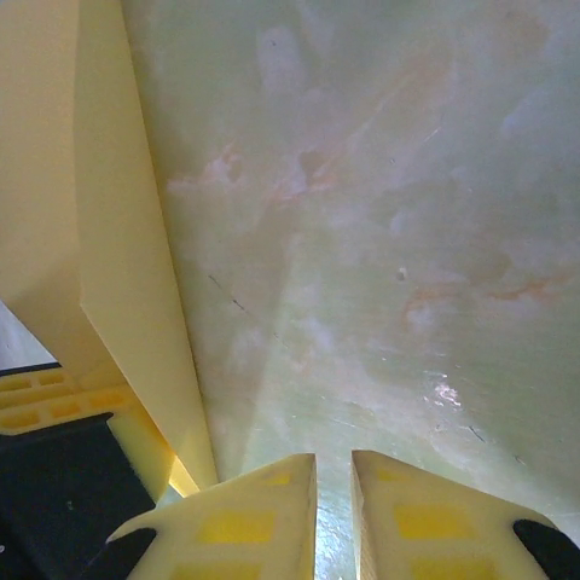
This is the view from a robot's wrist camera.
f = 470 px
left or right of the jaws: the paper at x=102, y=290 Answer: Left.
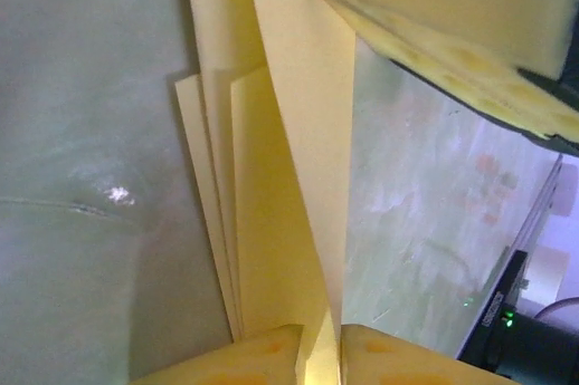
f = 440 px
left or right of the jaws: the thin yellow-tan paper sheet at x=188, y=89 Answer: Left.
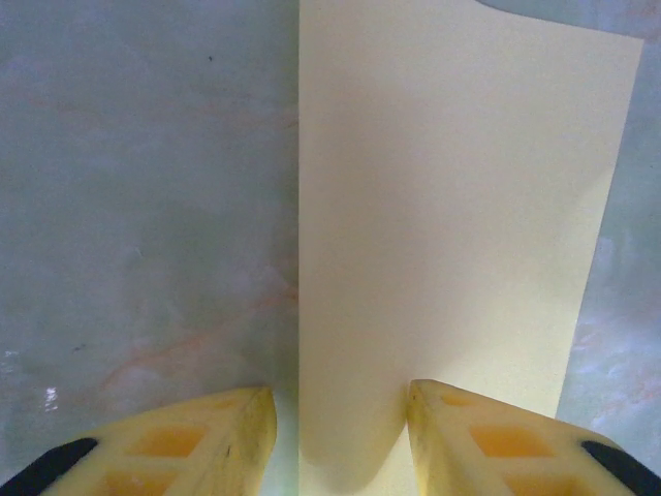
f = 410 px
left or right of the jaws: the paper at x=462, y=123 Answer: Right.
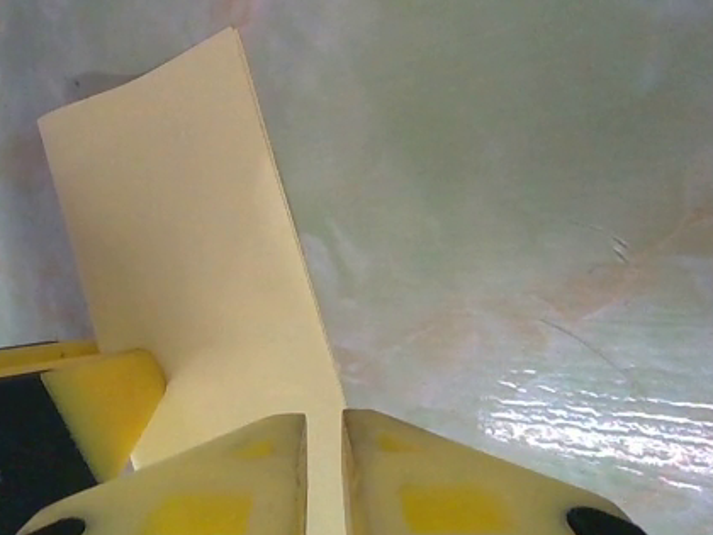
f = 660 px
left or right of the jaws: the thin yellow paper sheet at x=192, y=269 Answer: Left.
